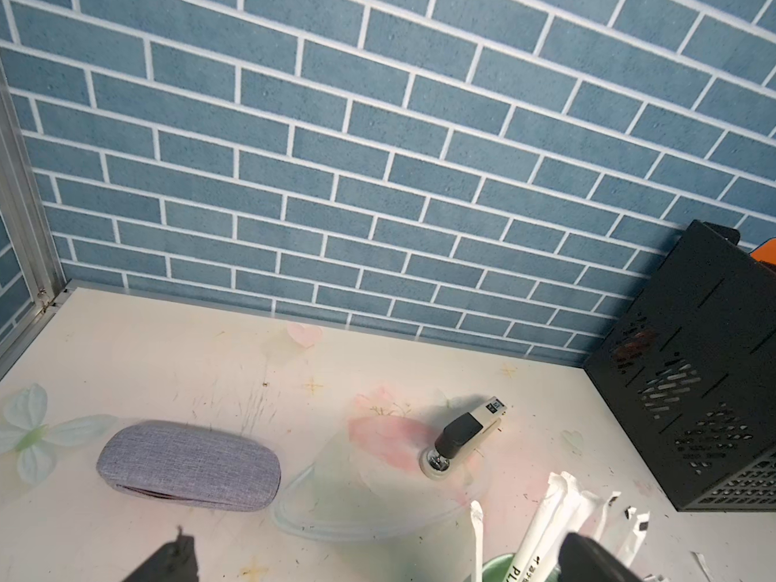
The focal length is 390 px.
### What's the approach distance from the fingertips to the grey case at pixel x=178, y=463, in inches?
8.0 in

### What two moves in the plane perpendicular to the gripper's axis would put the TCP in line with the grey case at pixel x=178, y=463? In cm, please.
18.2 cm to the left; 18.0 cm down

